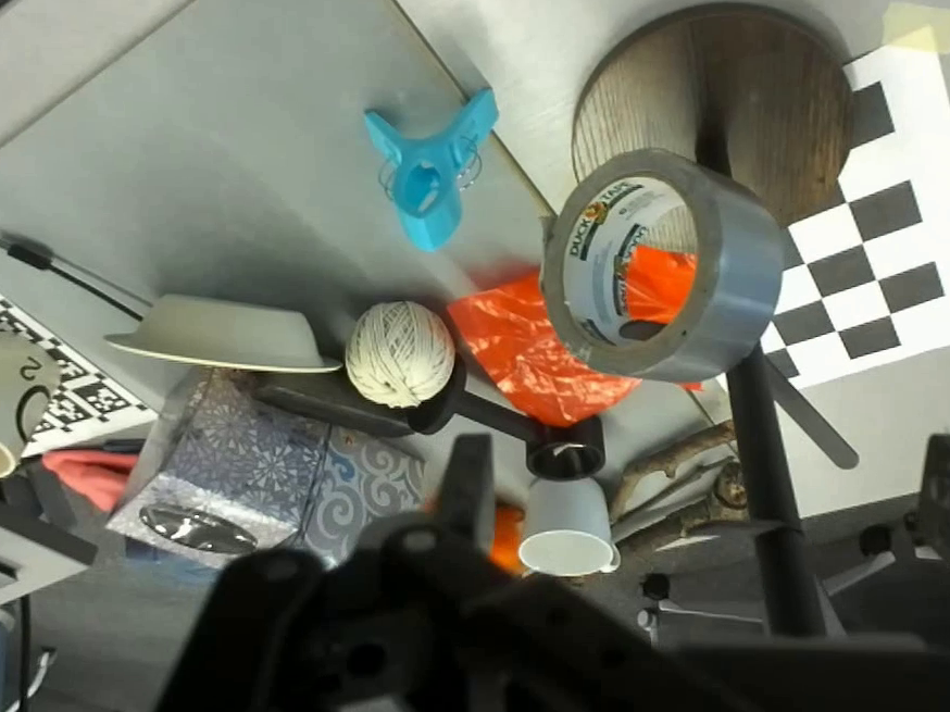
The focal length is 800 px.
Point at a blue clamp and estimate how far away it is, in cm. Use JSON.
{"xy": [433, 162], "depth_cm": 44.3}
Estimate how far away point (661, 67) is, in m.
0.458
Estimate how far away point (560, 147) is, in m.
0.518
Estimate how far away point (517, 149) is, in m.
0.520
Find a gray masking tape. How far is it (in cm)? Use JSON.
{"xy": [650, 184], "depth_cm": 37.0}
